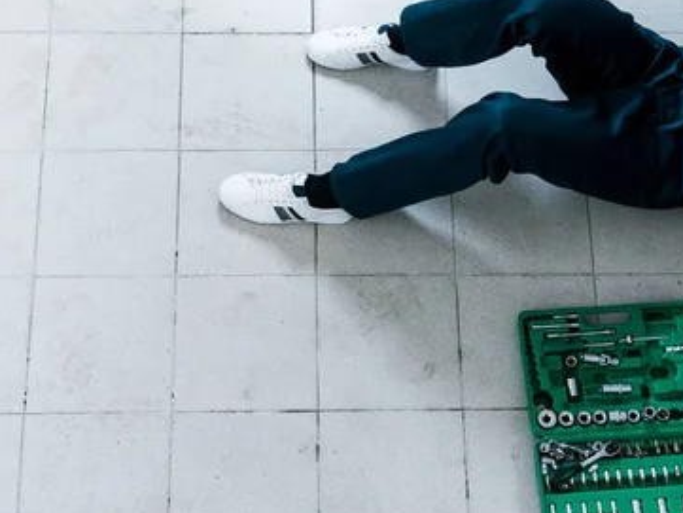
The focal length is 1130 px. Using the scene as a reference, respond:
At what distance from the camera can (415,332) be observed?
2.60 metres

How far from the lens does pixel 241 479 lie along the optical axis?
8.15 ft

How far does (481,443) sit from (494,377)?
6.1 inches

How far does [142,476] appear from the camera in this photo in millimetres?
2482

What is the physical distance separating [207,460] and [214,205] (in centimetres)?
60

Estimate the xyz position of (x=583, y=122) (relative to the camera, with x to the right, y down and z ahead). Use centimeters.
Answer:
(50, -27, 231)

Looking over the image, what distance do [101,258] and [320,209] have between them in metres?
0.52

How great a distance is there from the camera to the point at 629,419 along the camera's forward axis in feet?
8.16

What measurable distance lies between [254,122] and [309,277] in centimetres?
42

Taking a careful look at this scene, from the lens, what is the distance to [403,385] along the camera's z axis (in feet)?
8.40

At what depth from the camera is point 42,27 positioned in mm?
2806

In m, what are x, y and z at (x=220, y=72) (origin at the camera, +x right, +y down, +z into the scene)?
(-0.30, -0.45, 2.78)

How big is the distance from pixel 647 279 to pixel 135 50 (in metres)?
1.36

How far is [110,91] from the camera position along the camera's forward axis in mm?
2753

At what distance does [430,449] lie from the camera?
252 centimetres

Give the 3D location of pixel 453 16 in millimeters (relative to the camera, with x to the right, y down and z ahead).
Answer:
(249, -537, 2522)

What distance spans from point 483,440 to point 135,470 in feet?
2.53

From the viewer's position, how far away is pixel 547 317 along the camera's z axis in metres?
2.58
